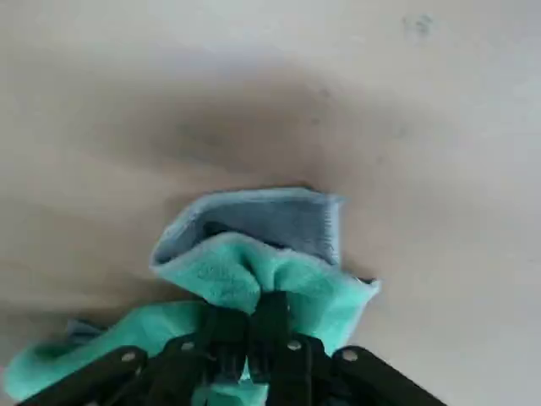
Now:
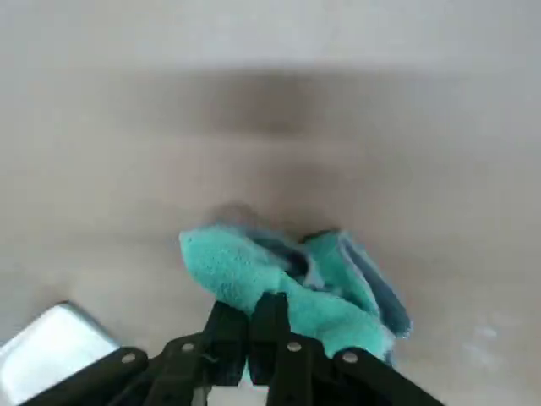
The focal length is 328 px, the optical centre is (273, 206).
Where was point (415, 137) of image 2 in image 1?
out of view
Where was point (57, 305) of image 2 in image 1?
out of view
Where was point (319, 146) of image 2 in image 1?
out of view
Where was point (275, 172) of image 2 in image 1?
out of view
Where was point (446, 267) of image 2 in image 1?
out of view
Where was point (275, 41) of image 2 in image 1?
out of view
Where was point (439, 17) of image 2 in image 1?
out of view
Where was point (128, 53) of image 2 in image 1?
out of view
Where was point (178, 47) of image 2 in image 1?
out of view
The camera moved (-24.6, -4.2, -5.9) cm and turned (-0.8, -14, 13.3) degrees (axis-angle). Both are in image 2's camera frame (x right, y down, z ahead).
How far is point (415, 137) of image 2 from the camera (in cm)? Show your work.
Match in image 1: out of view, so can't triangulate
Estimated depth ≈ 18.0 cm
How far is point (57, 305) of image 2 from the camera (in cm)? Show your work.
Match in image 1: out of view, so can't triangulate
Estimated depth ≈ 25.4 cm
